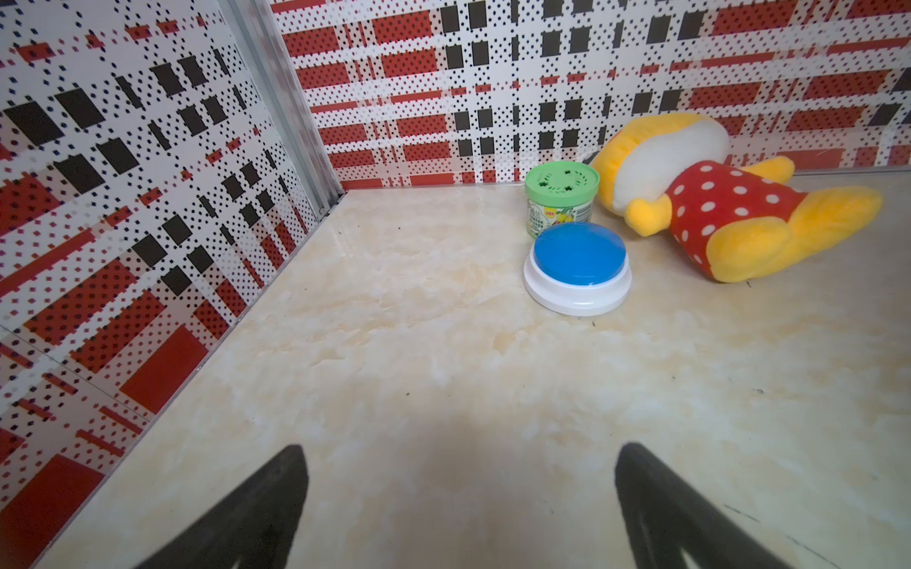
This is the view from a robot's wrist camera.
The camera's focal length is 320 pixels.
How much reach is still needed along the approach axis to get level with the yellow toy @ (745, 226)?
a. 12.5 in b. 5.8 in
b.
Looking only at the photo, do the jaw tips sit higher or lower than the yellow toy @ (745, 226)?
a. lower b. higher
a.
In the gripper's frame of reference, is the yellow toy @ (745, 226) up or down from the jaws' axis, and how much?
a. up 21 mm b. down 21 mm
a.
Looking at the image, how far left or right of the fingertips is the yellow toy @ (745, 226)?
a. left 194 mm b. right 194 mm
b.
